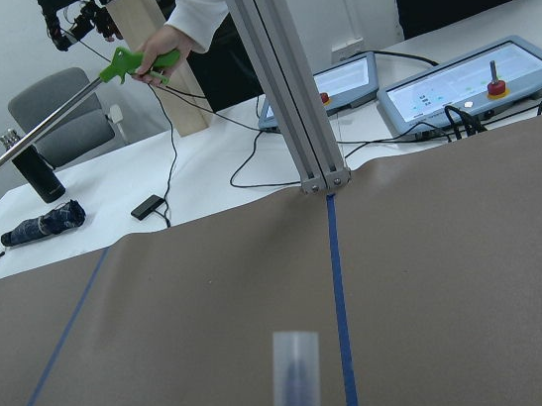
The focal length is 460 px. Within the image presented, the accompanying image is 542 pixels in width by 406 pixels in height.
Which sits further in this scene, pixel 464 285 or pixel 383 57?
pixel 383 57

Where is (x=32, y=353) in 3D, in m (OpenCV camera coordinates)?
(-0.334, 0.210, 0.629)

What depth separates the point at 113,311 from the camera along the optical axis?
631 millimetres

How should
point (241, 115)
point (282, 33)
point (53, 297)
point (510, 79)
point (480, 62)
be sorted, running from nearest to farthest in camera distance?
point (282, 33)
point (53, 297)
point (510, 79)
point (480, 62)
point (241, 115)

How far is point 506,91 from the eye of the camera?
807 millimetres

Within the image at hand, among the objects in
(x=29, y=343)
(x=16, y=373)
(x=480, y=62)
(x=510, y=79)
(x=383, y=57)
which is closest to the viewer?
(x=16, y=373)

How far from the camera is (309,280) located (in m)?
0.532

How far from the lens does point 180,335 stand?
0.543 metres

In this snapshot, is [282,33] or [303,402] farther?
[282,33]

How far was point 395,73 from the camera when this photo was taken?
1087 millimetres

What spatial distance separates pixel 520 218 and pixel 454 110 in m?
0.228

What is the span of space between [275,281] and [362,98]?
2.006 feet

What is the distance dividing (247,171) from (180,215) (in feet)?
0.574

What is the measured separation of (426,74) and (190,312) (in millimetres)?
722

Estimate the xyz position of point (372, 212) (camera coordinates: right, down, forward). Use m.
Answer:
(0.128, 0.012, 0.584)

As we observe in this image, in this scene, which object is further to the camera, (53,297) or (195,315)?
(53,297)

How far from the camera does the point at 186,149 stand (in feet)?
4.106

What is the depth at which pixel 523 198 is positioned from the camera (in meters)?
0.505

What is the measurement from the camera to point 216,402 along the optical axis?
45.2 centimetres

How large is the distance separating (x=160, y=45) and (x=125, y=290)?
0.501 meters

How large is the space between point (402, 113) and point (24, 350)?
0.763 m

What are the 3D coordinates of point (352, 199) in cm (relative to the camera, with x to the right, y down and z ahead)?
(10.9, -0.5, 61.8)

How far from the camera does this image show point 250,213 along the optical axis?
0.688 metres
